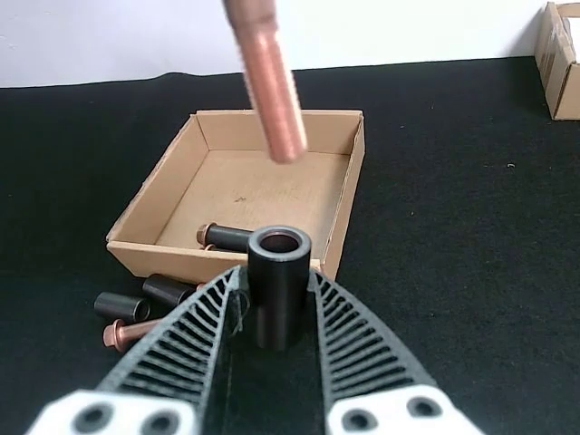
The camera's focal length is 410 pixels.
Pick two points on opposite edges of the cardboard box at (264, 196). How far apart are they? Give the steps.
Physical size ≈ 16.9 cm
Edges: (135, 196), (352, 196)
Size in pixels = 352 - 135 = 217 px
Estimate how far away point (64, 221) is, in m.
0.388
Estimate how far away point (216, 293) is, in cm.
11.7
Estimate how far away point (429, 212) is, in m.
0.312
